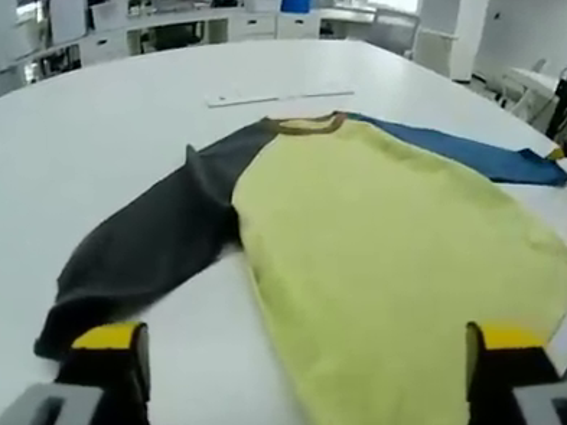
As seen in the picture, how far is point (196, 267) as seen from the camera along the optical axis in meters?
0.245

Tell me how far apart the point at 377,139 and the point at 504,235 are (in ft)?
0.730

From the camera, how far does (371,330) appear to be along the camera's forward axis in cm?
20.2

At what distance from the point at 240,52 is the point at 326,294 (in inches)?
32.80

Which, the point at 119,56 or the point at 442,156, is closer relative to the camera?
the point at 442,156

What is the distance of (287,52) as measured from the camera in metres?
0.842

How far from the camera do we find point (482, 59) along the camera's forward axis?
3.898 meters

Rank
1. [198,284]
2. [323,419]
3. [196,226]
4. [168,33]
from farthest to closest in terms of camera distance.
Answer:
1. [168,33]
2. [196,226]
3. [198,284]
4. [323,419]

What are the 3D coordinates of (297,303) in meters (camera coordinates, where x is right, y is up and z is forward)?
(0.010, -0.067, 0.218)

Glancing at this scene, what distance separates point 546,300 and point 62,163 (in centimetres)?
62.4

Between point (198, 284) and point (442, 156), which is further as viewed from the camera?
point (442, 156)

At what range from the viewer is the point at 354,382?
172 mm

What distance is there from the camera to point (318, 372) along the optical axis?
0.179 meters

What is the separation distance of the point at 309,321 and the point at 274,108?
1.265ft

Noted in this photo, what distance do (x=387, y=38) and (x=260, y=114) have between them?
2505 mm

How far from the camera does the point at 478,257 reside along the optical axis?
254mm

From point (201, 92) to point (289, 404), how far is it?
0.548 metres

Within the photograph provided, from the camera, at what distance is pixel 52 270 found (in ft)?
0.742

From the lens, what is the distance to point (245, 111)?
1.581 feet

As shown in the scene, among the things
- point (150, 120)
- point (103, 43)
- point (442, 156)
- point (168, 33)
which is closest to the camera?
point (442, 156)

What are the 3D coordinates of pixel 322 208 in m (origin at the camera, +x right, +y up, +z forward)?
(0.038, 0.004, 0.299)

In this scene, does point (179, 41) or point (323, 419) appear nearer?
point (323, 419)

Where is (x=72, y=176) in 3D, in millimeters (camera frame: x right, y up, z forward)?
(-284, 45, 336)
